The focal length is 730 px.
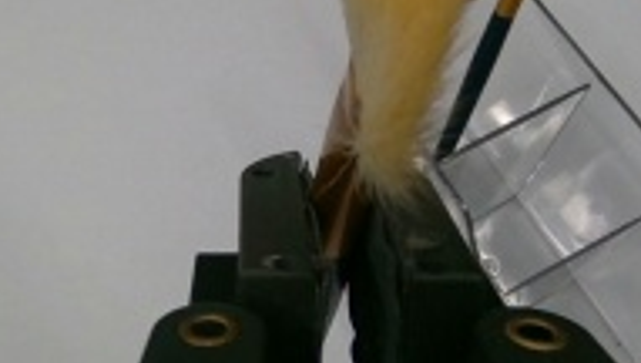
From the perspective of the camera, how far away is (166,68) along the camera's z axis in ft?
1.143

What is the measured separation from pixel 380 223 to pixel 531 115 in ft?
0.497

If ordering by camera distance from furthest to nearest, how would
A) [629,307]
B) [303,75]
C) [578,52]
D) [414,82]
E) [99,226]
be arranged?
[303,75] > [99,226] > [629,307] > [578,52] > [414,82]

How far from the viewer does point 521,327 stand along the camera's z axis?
2.95 inches

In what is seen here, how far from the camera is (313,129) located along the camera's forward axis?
33.5 centimetres

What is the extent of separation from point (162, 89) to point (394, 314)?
0.283 metres

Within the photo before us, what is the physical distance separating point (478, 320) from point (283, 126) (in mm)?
264

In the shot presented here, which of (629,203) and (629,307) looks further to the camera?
(629,307)

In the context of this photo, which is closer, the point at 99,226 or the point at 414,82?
the point at 414,82

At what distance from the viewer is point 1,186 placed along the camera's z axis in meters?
0.327

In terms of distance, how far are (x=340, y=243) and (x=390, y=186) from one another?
13 mm

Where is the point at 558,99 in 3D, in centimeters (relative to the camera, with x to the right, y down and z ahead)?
(7.3, -2.5, 23.1)

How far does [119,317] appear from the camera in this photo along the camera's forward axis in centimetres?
30.3

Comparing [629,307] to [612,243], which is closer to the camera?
[612,243]

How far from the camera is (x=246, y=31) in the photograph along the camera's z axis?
35.6 centimetres

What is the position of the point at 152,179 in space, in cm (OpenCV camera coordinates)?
(-7.7, -0.1, 32.6)

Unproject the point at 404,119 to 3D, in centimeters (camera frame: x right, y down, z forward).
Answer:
(0.9, -0.7, 8.3)

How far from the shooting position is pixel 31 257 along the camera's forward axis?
1.029ft

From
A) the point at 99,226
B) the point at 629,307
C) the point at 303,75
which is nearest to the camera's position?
the point at 629,307

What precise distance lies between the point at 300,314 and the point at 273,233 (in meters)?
0.012

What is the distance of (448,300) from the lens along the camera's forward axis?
7.7 centimetres

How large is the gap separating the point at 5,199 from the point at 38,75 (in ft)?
0.217

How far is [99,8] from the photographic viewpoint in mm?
363
